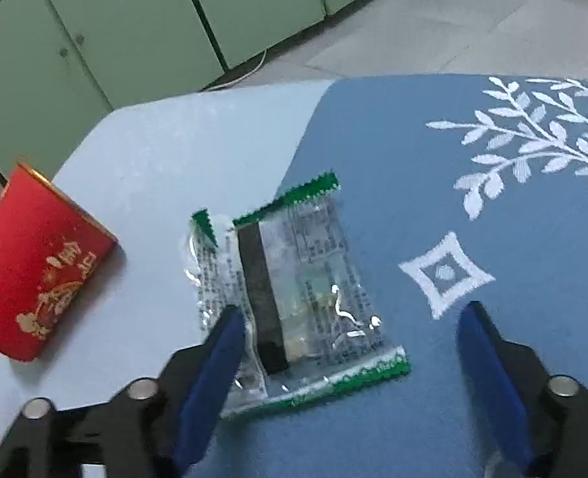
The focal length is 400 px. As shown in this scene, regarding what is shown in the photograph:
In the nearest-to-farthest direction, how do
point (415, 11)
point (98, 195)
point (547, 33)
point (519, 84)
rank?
point (519, 84), point (98, 195), point (547, 33), point (415, 11)

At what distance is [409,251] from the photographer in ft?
0.466

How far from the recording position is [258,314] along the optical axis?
0.137 m

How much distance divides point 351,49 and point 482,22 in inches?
20.63

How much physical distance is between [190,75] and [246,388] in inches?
54.24

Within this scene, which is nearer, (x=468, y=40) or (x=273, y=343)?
(x=273, y=343)

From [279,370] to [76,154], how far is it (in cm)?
28.5

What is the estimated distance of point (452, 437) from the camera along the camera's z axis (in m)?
0.099

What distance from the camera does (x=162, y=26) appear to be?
113.7cm

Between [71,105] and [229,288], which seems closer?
[229,288]

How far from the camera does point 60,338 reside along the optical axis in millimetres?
180

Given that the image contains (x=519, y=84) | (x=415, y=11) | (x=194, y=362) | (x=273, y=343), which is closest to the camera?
(x=194, y=362)

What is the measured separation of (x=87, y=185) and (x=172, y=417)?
23.7 cm

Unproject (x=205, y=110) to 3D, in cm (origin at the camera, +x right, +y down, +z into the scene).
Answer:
(-6.4, -8.8, 26.1)

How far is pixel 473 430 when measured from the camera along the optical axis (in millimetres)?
98

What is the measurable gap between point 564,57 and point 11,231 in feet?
4.555

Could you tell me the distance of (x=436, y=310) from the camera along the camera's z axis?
12.5 cm

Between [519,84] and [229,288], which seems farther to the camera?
[519,84]

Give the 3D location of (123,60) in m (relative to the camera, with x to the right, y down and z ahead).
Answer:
(-0.579, -0.564, 1.122)

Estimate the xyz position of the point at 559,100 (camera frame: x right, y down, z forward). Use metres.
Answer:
(0.131, -0.068, 0.157)

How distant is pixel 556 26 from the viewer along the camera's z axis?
106.4cm

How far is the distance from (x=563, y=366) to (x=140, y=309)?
0.170 metres

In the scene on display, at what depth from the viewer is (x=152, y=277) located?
0.594 feet
